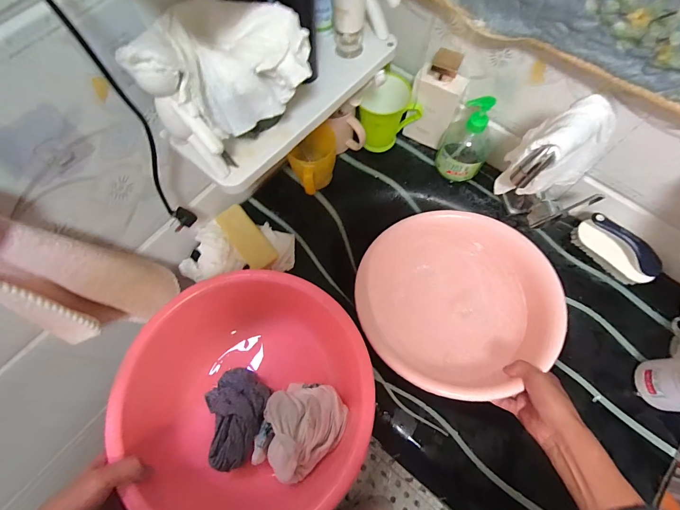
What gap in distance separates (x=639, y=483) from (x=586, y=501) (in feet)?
0.660

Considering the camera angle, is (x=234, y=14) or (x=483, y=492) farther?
(x=483, y=492)

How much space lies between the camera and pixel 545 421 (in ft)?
1.405

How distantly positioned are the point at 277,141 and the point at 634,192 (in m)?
0.535

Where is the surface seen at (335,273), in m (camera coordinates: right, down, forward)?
(-0.009, 0.034, 0.621)

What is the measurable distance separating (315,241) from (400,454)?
375 millimetres

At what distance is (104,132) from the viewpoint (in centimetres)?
38.1

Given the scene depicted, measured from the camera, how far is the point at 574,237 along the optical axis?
60.3cm

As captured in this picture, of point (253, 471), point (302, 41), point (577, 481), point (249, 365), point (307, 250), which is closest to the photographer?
point (302, 41)

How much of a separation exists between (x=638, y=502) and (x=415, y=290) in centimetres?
36.2

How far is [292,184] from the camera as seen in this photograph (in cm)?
69.2

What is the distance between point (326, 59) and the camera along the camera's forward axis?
0.466 metres

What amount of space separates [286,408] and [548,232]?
0.532 m

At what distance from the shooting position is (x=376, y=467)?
3.872ft

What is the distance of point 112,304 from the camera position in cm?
47.7

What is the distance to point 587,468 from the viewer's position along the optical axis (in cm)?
37.9

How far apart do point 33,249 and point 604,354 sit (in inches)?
30.61

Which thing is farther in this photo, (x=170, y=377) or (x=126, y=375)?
(x=170, y=377)

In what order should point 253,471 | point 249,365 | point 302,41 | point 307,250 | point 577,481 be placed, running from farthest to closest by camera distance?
point 307,250, point 249,365, point 253,471, point 577,481, point 302,41

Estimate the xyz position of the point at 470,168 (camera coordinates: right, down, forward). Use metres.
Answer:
(0.233, -0.154, 0.609)

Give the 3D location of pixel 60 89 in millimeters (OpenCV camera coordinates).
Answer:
(-255, -151, 312)

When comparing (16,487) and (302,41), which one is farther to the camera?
(16,487)

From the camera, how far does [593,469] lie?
375 millimetres
